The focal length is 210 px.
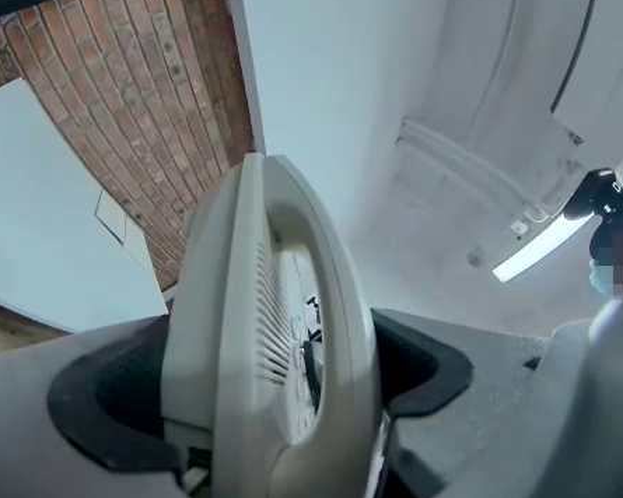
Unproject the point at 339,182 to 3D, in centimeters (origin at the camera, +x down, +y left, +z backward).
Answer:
(-47.9, -21.5, -151.3)

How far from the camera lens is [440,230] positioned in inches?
94.52

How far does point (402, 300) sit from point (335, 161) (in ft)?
7.258

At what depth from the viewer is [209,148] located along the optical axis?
0.773 meters

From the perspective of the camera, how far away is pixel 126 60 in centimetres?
32.0

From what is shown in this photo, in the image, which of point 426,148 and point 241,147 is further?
point 426,148

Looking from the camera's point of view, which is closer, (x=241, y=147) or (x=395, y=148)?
(x=241, y=147)

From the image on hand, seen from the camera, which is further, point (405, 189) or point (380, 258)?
point (380, 258)

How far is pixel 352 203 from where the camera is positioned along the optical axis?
1.990 meters

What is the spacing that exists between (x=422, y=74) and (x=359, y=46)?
89.2cm

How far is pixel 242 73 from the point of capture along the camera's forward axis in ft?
1.905

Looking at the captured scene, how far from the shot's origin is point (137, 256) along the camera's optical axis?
0.631 m

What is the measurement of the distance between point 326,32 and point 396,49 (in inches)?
23.98

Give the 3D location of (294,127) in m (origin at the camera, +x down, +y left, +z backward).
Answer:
(-0.536, 0.059, -0.846)

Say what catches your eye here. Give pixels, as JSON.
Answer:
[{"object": "telephone", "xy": [272, 375]}]

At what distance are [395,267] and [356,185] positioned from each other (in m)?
1.645

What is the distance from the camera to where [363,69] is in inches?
33.36

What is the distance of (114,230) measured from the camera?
1.691 feet
